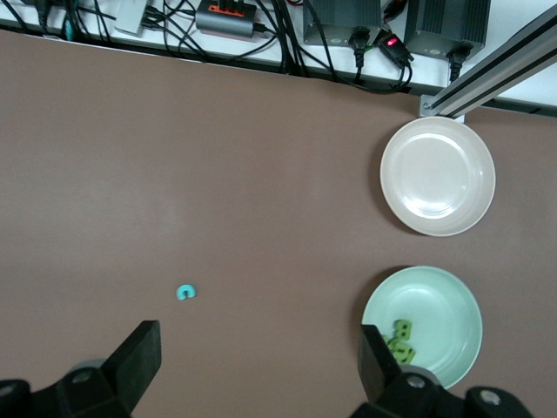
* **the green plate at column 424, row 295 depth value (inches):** 21.7
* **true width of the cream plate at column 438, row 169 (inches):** 7.8
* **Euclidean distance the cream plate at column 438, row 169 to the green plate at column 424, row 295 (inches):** 8.4
